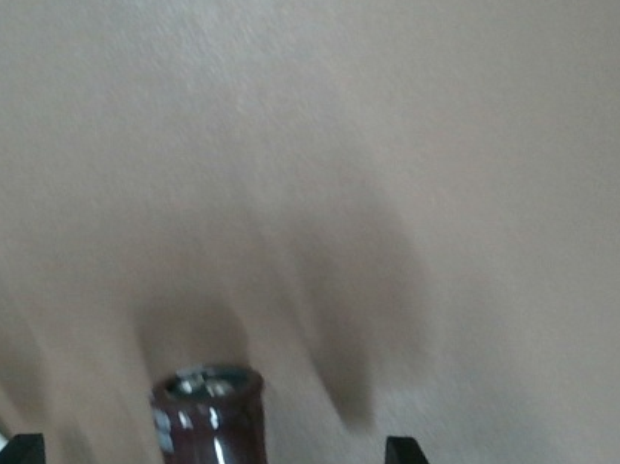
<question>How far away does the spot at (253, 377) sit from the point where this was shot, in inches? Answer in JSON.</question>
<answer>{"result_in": 6.0}</answer>
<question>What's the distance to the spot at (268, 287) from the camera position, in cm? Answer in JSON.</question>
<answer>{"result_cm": 16.0}</answer>
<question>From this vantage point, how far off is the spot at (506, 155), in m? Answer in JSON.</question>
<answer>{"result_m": 0.162}</answer>
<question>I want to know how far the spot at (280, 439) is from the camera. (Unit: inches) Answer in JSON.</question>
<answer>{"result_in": 6.5}</answer>
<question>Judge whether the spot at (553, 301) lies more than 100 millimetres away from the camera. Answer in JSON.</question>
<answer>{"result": true}</answer>
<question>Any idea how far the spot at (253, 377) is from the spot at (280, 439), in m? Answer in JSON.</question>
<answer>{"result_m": 0.027}</answer>
